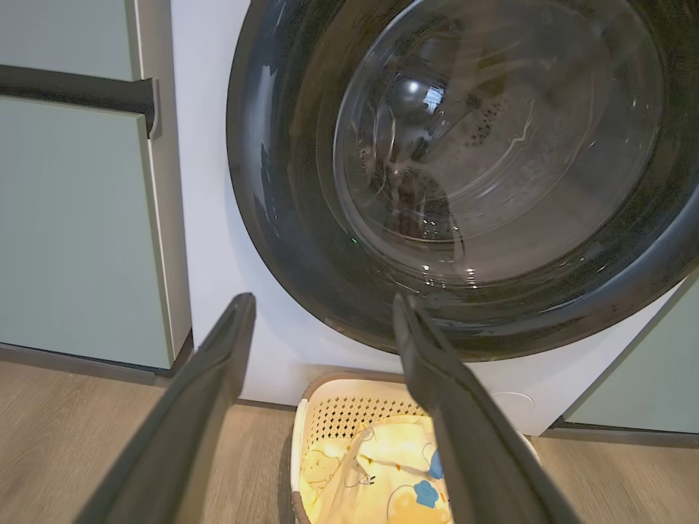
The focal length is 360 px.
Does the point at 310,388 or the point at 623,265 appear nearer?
the point at 623,265

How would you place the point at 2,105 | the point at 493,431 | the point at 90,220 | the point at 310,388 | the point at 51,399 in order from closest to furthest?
the point at 493,431 < the point at 2,105 < the point at 90,220 < the point at 310,388 < the point at 51,399

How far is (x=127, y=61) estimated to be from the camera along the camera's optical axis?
0.29 metres

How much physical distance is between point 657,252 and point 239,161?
16.25 inches

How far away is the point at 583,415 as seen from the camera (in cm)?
60.2

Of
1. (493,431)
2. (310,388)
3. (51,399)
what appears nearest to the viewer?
(493,431)

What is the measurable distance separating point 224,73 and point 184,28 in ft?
0.15

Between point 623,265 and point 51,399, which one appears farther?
point 51,399

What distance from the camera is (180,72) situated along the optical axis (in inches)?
11.70

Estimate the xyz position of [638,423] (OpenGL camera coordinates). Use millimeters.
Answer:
(486, -273, -621)

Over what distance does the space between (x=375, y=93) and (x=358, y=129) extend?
0.04 metres

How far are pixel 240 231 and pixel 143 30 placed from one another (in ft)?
0.66

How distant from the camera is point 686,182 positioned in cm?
32.9

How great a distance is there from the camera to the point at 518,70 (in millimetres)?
314

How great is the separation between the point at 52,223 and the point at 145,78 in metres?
0.21

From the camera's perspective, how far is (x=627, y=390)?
1.842ft

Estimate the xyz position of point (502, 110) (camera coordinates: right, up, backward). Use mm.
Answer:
(141, 140, -336)

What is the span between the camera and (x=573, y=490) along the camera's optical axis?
599mm

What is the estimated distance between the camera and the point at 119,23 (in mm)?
271

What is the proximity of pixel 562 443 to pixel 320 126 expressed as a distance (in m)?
0.70

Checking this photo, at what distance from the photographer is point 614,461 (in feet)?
2.17

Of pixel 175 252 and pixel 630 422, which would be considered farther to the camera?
pixel 630 422

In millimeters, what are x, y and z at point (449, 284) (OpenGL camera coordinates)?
(112, -26, -418)
